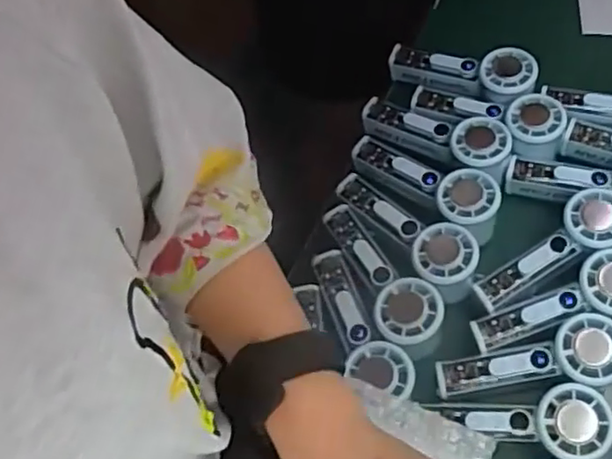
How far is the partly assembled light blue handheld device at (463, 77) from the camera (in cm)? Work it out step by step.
Opposite edges: (390, 73), (538, 74)
Real size ≈ 15.4 cm
Size in pixels = √((538 - 390)² + (74 - 73)²) = 148 px
Focal length ≈ 630 px
Distance = focal length · real size / size in pixels = 630 · 15.4 / 148 = 65.6 cm
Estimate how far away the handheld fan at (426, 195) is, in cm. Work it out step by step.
Opposite edges: (359, 139), (495, 217)
Real size ≈ 15.0 cm
Size in pixels = √((495 - 359)² + (217 - 139)²) = 157 px
Distance = focal length · real size / size in pixels = 630 · 15.0 / 157 = 60.2 cm
